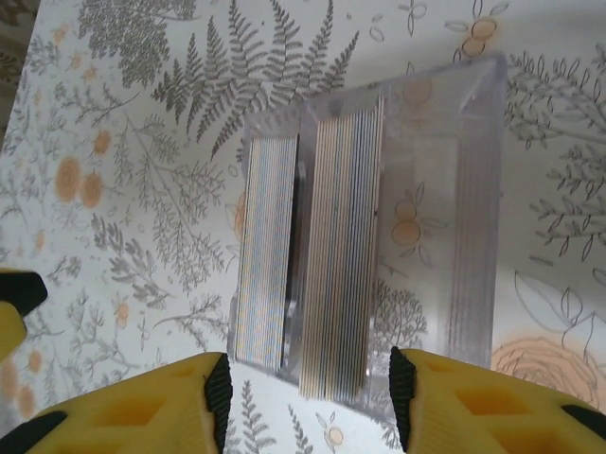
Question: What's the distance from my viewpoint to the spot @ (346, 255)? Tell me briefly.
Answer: The camera is 107 millimeters from the spot @ (346, 255).

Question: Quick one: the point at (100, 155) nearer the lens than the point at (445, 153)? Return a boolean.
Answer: false

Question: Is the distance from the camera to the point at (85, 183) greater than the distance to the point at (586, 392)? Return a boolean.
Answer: true

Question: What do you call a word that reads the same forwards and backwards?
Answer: A word that reads the same both ways is called a palindrome.

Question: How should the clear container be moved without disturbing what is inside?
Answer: Grip it gently by its outer walls and keep it level so the thin stacked pieces don't slide or spill out.

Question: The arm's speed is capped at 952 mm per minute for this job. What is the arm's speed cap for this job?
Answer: 952 mm per minute

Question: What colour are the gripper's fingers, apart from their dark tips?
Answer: The gripper's fingers are yellow.

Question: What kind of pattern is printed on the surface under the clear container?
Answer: It has a botanical print of ferns, leafy sprigs and round orange shapes.

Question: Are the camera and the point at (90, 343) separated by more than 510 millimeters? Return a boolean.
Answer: false

